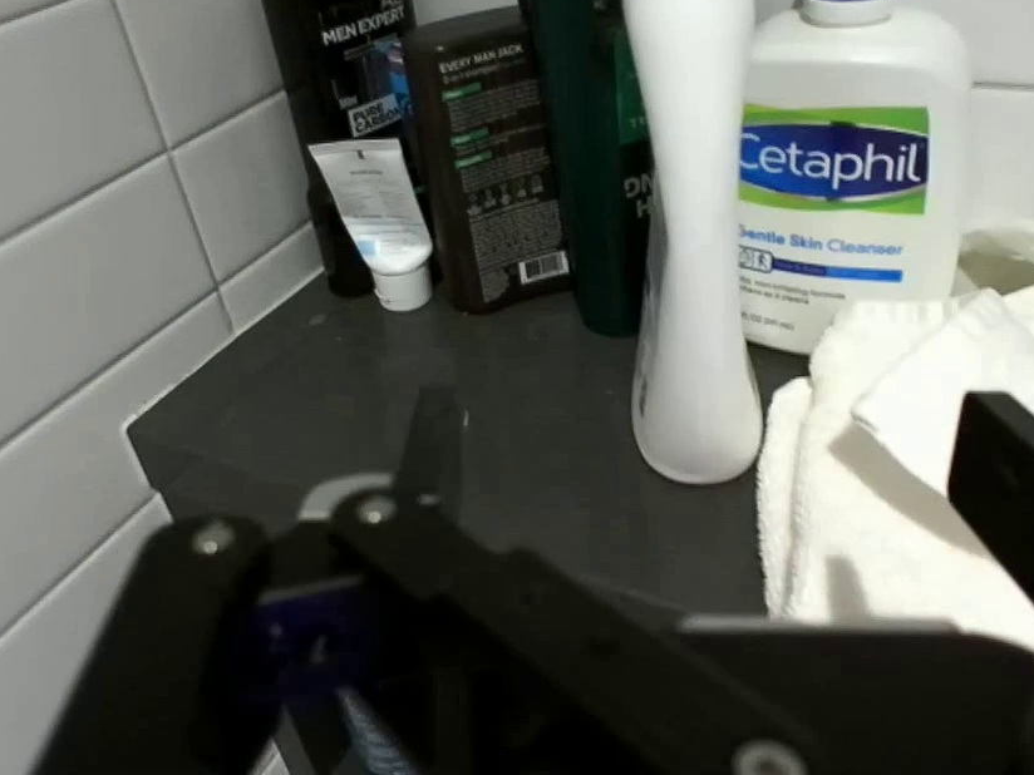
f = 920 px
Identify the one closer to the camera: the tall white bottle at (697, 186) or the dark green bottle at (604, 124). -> The tall white bottle
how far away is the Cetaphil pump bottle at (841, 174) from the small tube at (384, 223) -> About 21.8 centimeters
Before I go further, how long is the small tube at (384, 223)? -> About 9.0 centimeters
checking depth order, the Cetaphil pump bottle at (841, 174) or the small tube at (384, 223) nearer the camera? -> The Cetaphil pump bottle
